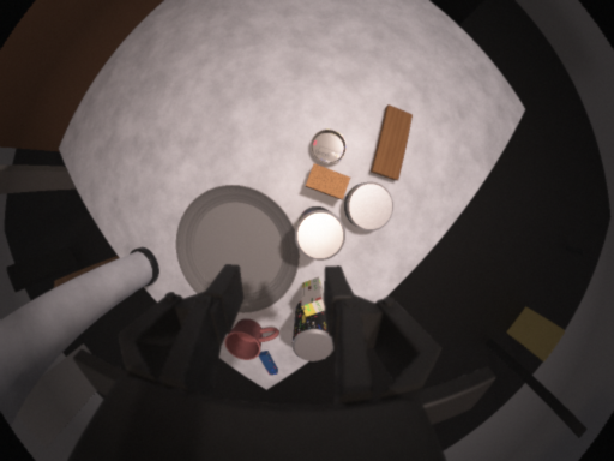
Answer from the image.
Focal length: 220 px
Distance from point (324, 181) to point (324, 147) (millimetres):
77
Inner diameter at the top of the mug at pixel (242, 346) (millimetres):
67
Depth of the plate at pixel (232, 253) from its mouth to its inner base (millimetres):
24
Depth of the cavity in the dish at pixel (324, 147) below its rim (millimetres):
11
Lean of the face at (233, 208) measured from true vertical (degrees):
88
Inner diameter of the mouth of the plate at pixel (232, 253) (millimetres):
240
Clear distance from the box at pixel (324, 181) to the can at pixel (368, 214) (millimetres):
9
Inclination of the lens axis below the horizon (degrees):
81
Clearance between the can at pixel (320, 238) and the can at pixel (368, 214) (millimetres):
22
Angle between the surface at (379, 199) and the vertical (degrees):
90
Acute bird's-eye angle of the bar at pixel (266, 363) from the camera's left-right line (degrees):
72
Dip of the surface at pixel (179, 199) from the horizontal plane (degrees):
0
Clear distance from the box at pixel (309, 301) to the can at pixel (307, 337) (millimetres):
12
